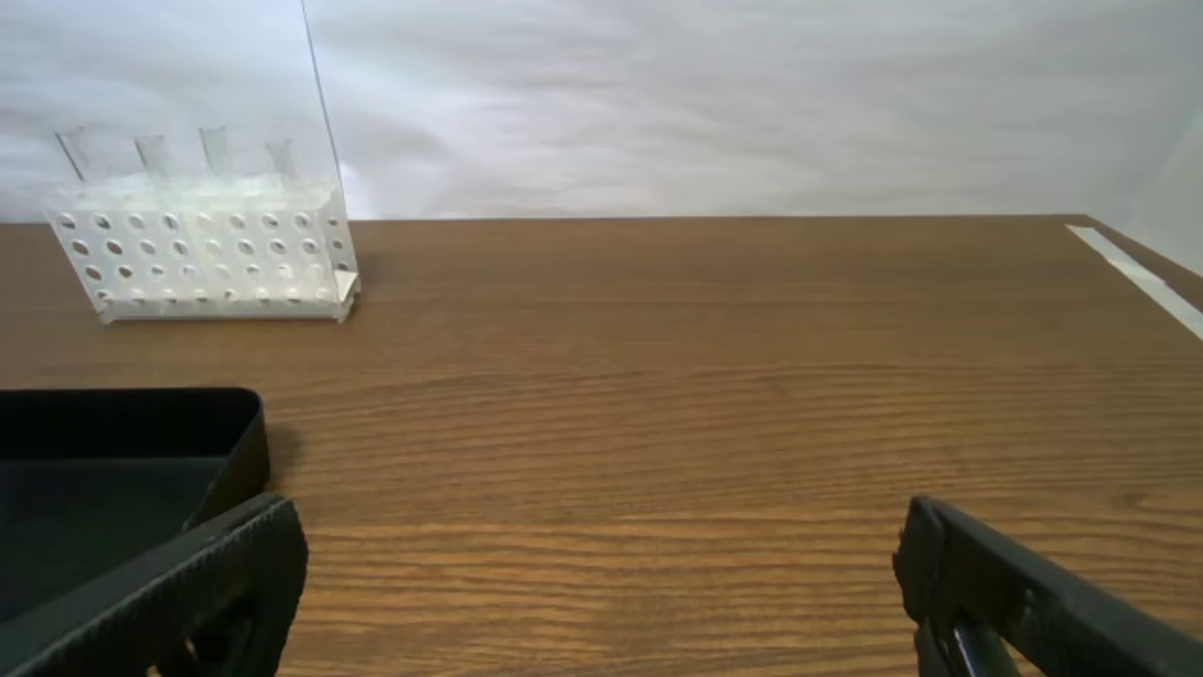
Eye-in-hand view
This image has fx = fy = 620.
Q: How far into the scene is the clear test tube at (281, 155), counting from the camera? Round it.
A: 56cm
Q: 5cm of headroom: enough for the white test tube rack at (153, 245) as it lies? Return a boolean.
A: false
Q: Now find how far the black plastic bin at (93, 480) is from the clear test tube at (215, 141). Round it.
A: 36cm
